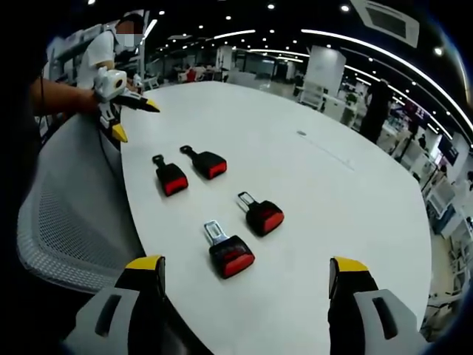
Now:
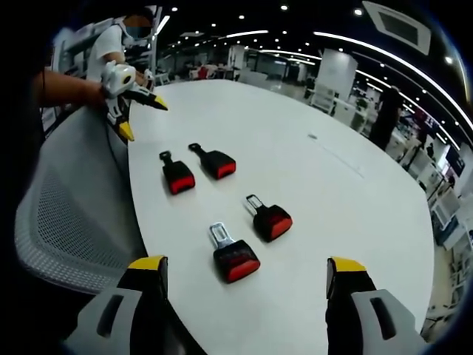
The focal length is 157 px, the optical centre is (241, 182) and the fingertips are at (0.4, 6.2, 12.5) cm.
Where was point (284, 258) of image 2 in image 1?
[279, 251]
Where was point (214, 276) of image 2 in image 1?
[211, 272]
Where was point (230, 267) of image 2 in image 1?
[225, 262]
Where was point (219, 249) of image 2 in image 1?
[214, 245]
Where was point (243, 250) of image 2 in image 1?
[237, 245]
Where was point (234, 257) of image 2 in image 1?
[229, 252]
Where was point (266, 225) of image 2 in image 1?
[258, 220]
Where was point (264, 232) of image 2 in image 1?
[257, 227]
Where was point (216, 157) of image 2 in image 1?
[207, 157]
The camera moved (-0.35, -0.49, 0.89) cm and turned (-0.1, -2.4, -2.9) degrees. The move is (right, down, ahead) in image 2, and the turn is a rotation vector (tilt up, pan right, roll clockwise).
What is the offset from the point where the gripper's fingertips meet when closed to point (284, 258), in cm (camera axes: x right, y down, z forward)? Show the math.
Match in image 1: (279, 251)
Lens distortion: too large to triangulate
Depth ≈ 21.7 cm
Right of the camera ≈ 6.8 cm
Down from the camera ≈ 11.7 cm
Offset = (right, down, depth) − fingertips = (6.8, 11.7, 21.7) − (0.4, 6.2, 12.5) = (6.4, 5.5, 9.2) cm
Between the fingers? no
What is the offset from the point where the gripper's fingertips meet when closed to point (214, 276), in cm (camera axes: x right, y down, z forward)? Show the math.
Match in image 1: (211, 272)
Lens distortion: too large to triangulate
Depth ≈ 18.6 cm
Right of the camera ≈ -3.6 cm
Down from the camera ≈ 12.9 cm
Offset = (right, down, depth) − fingertips = (-3.6, 12.9, 18.6) − (0.4, 6.2, 12.5) = (-4.0, 6.7, 6.1) cm
Between the fingers? no
